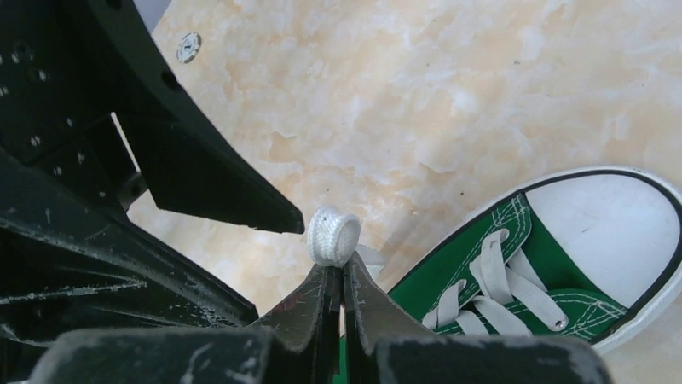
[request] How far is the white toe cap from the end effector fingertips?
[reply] 126 mm
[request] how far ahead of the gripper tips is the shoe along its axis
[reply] 10 mm
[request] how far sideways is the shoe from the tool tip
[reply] right by 106 mm
